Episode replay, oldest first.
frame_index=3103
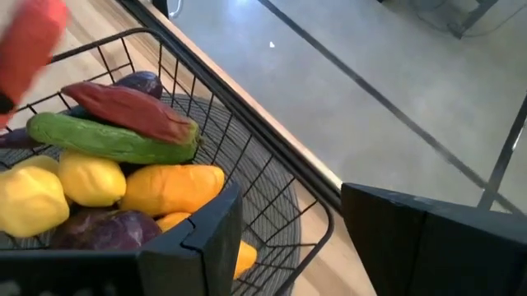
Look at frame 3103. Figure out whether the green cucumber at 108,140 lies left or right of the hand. Left.
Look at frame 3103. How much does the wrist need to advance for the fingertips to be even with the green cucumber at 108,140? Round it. Close to 6 in.
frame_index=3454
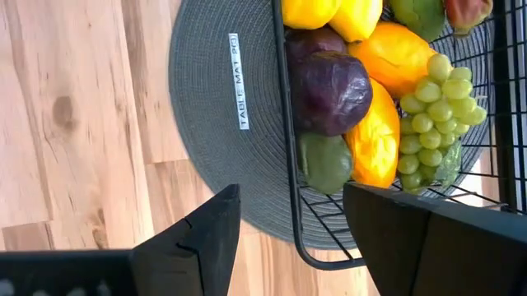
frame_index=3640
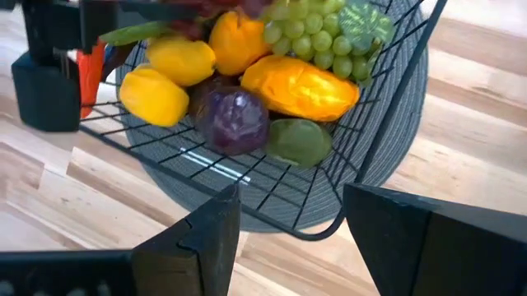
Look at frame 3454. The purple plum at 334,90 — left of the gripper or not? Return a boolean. False
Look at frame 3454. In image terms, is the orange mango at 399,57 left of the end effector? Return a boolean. False
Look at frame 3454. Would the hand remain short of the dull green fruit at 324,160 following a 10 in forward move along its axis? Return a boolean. False
